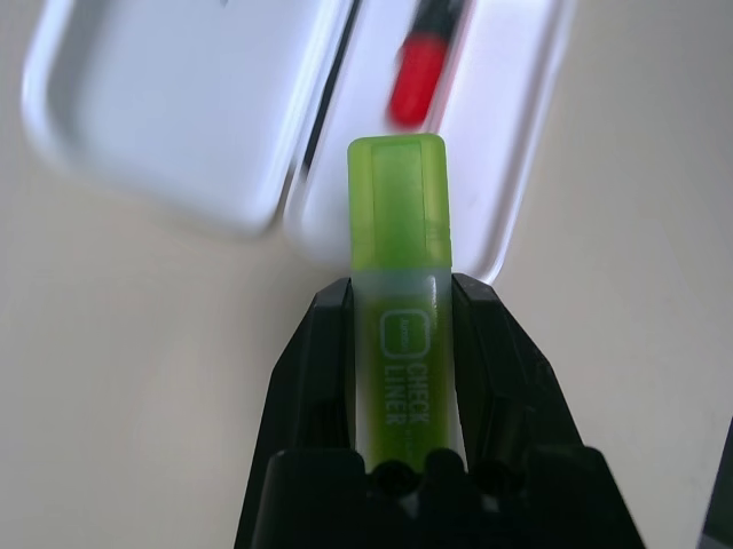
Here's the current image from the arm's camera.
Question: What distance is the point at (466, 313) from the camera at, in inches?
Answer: It's roughly 4.0 in from the lens.

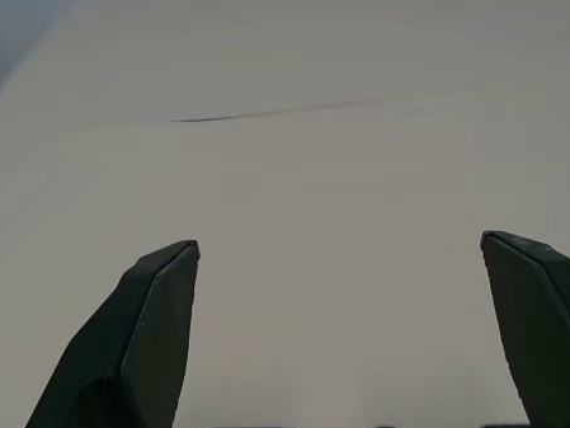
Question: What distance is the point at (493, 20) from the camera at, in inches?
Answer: It's roughly 22.6 in from the lens.

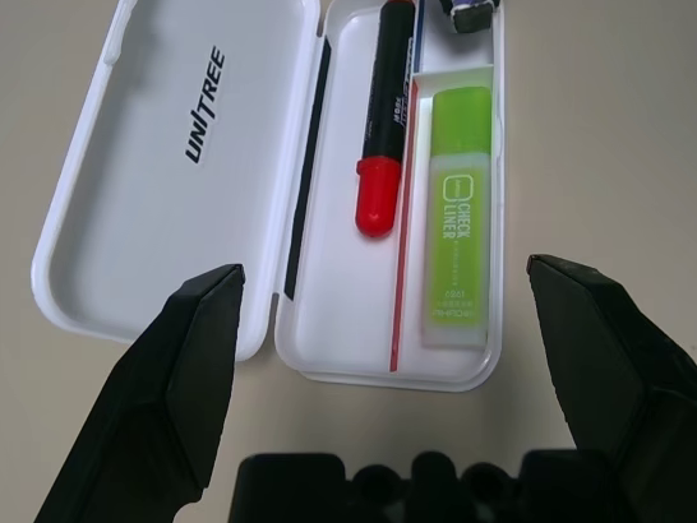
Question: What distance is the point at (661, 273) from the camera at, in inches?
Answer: It's roughly 7.2 in from the lens.

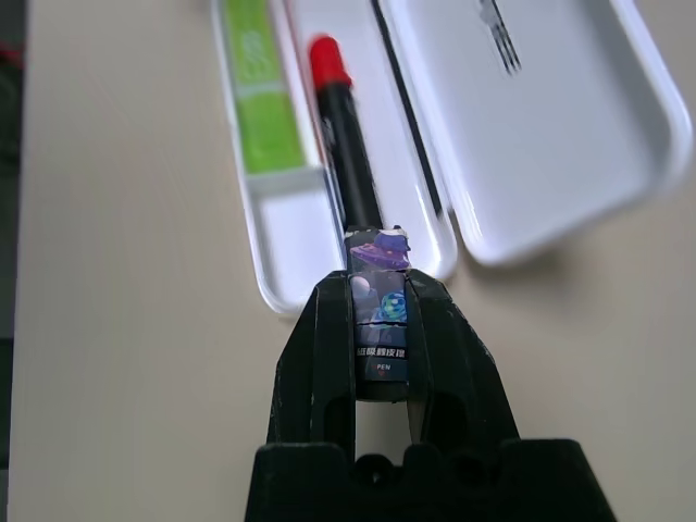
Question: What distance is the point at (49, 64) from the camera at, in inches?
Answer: It's roughly 8.3 in from the lens.

